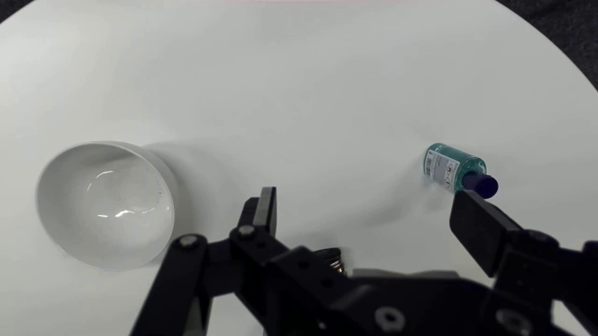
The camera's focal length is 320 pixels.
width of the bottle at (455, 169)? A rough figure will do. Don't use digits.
forty-five millimetres
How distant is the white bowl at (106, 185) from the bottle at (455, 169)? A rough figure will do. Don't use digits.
four hundred twenty-two millimetres
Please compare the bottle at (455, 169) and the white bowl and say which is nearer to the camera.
the bottle
